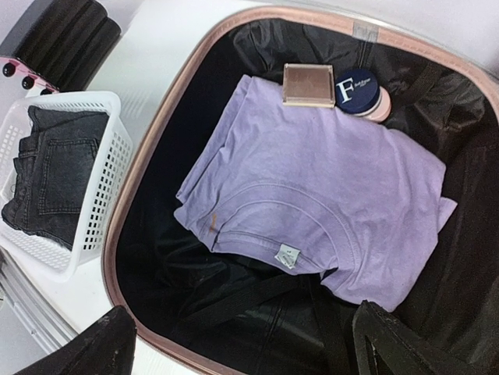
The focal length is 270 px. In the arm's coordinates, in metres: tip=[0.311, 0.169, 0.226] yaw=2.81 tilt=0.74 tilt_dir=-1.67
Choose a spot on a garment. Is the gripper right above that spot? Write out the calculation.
Garment: pixel (54, 163)
Going straight down, the gripper lands at: (282, 280)
Gap right in the picture ≈ -0.344 m
Gap up in the picture ≈ 0.160 m
Picture right, in the arm's axes = (cos(yaw), sin(yaw)) = (cos(2.81), sin(2.81)) = (-0.946, 0.326)
Picture up, in the arm's axes = (-sin(yaw), cos(yaw)) = (-0.326, -0.946)
Move = gap right × picture right + gap up × picture up = -0.344 × (-0.946, 0.326) + 0.160 × (-0.326, -0.946) = (0.273, -0.264) m
Target = tip + move = (0.311, 0.169) + (0.273, -0.264) = (0.584, -0.095) m
Length of the move = √(0.273² + (-0.264)²) = 0.380 m
Lined up (within 0.02 m)? 0.380 ≥ 0.02, so no
